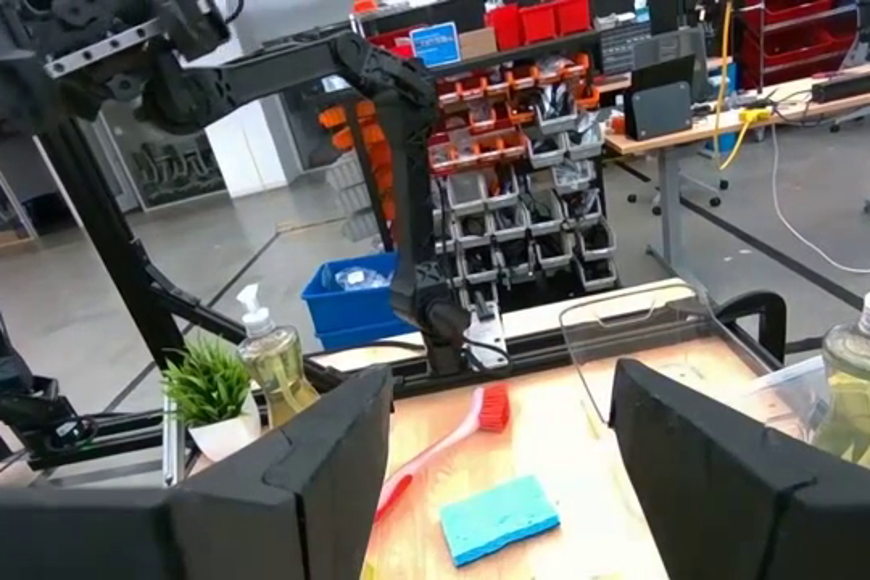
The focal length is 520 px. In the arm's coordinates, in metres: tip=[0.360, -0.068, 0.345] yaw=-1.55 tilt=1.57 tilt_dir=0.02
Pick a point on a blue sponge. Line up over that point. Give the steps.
Blue sponge: at (506, 514)
Going straight down, the gripper lands: below the image
Gap right in the image: about -0.022 m
Gap up in the image: about 0.291 m
Image right, in the arm's axes = (cos(yaw), sin(yaw)) = (cos(-1.55), sin(-1.55)) = (0.021, -1.000)
Image up, in the arm's axes = (-sin(yaw), cos(yaw)) = (1.000, 0.021)
Move = gap right * image right + gap up * image up = -0.022 * (0.021, -1.000) + 0.291 * (1.000, 0.021) = (0.291, 0.028) m
New position = tip + move = (0.360, -0.068) + (0.291, 0.028) = (0.651, -0.040) m
Distance to move = sqrt(0.291^2 + 0.028^2) = 0.292 m
Lined up before the move (within 0.02 m)? 0.292 >= 0.02, so no
